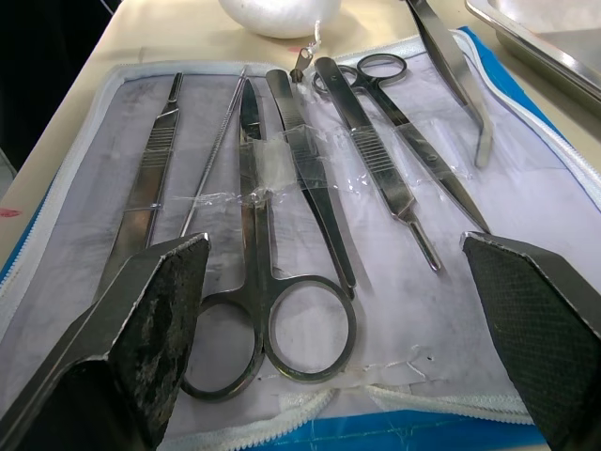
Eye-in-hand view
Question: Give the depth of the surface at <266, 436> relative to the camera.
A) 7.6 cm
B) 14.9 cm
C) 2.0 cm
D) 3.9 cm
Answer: A

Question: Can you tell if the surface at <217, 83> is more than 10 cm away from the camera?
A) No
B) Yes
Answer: B

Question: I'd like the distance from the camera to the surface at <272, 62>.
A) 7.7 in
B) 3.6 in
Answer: A

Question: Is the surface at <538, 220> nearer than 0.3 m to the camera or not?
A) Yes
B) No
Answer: A

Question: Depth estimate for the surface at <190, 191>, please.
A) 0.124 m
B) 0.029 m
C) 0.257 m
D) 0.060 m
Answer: A

